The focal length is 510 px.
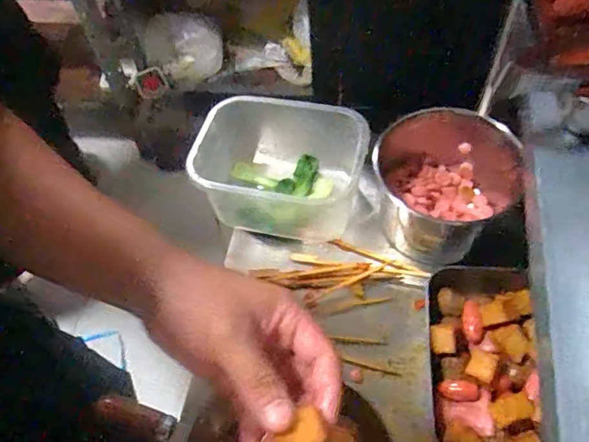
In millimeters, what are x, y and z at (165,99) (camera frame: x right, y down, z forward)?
(-385, -362, 1540)

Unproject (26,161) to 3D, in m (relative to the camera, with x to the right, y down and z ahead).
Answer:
(-0.182, -0.041, 0.349)

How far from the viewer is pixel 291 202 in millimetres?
529

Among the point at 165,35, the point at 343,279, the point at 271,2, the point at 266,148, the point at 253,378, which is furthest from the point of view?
the point at 165,35

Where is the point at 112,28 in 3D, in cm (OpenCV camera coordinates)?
(-50.0, -53.0, 141.4)

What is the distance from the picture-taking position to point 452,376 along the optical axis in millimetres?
496

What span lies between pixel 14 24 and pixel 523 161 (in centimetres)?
83.4

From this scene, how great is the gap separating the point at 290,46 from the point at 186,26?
318 millimetres

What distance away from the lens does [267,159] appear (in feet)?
2.238

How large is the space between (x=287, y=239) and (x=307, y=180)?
91mm

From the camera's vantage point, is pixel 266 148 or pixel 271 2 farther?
pixel 271 2

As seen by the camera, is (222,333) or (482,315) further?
(482,315)

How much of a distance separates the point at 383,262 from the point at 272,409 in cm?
35.0

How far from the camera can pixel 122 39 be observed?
146.6cm

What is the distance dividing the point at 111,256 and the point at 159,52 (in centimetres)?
135.2

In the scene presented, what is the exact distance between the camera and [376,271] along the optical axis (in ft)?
1.926

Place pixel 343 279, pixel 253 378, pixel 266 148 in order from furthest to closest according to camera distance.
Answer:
pixel 266 148 → pixel 343 279 → pixel 253 378

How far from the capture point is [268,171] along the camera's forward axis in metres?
0.674

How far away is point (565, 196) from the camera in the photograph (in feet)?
1.073

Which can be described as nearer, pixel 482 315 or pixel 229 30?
pixel 482 315

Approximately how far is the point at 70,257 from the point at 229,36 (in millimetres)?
1398

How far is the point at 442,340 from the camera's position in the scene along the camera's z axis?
502 millimetres

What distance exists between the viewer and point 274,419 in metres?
0.267
